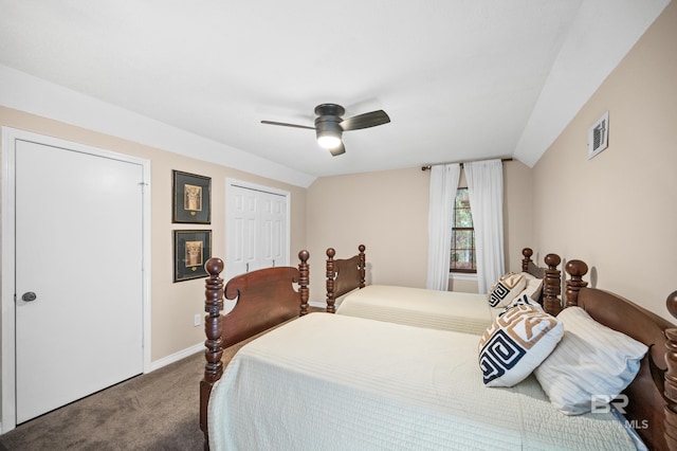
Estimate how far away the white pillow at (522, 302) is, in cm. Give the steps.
Endpoints: (497, 316), (543, 310)
Real size ≈ 35.5 cm
Size in the image = √((543 - 497)² + (316 - 310)²) = 46 px
Focal length ≈ 270 px
Depth = focal length · real size / size in the image = 270 · 35.5 / 46 = 208.4 cm
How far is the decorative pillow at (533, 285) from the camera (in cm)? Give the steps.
Endpoints: (524, 273), (538, 301)
Real size ≈ 26.6 cm
Size in the image = √((538 - 524)² + (301 - 273)²) = 31 px
Depth = focal length · real size / size in the image = 270 · 26.6 / 31 = 231.7 cm
